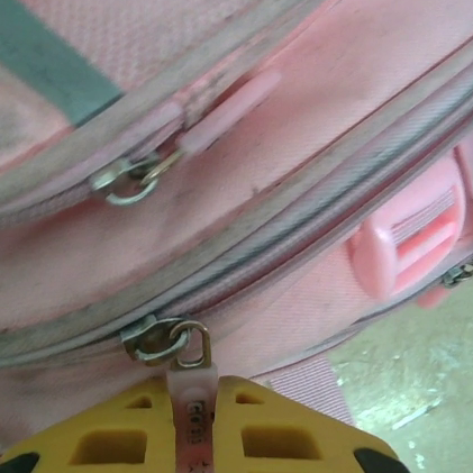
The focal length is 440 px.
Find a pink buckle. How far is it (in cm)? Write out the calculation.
Position in the image: (411, 233)
Edges: (357, 278), (464, 193)
Size in the image = √((464 - 357)² + (278 - 193)²) = 137 px
Physical size ≈ 3.8 cm
Distance from the camera = focal length × physical size / size in the image = 440 × 3.8 / 137 = 12.2 cm
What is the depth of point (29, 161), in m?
0.085
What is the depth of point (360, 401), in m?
0.190
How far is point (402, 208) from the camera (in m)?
0.115
